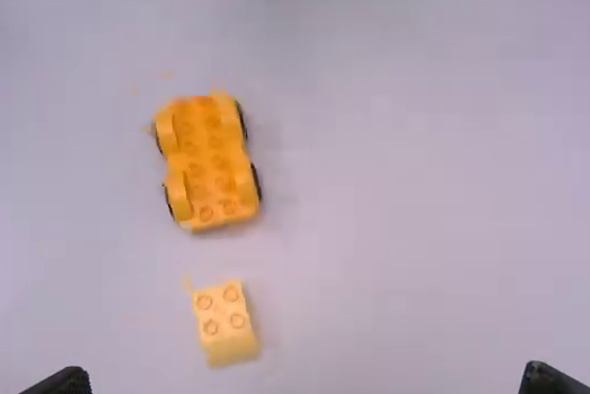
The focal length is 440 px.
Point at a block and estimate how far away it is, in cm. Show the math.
Position in the image: (228, 340)
Edges: (213, 287), (235, 362)
Size in the image = √((235 - 213)² + (362 - 287)²) = 78 px
Real size ≈ 5.1 cm
Depth = focal length · real size / size in the image = 440 · 5.1 / 78 = 28.8 cm
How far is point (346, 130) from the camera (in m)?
0.32
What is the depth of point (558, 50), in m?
0.34
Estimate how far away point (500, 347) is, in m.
0.28
